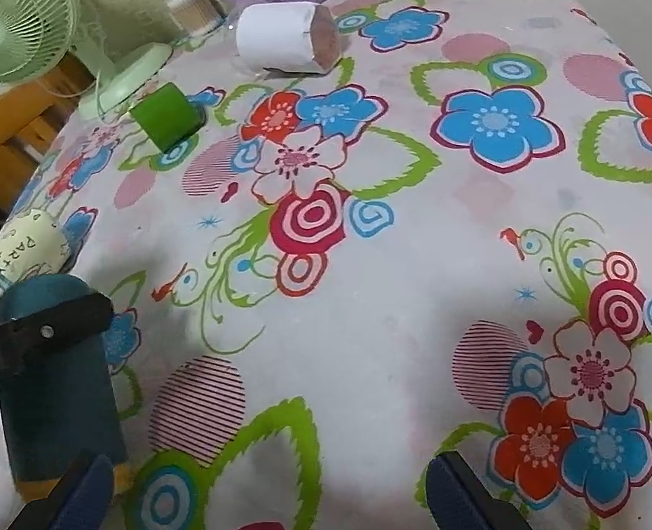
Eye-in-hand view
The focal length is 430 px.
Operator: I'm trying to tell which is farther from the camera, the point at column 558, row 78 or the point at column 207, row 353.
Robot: The point at column 558, row 78.
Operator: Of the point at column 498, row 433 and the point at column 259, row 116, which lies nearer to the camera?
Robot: The point at column 498, row 433.
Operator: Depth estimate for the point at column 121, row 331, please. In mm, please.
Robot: 248 millimeters.
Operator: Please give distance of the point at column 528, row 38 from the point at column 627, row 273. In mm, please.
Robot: 222 millimeters.
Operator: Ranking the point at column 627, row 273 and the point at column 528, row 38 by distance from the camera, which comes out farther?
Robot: The point at column 528, row 38.
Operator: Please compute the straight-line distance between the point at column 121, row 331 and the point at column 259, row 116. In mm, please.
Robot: 199 millimeters.
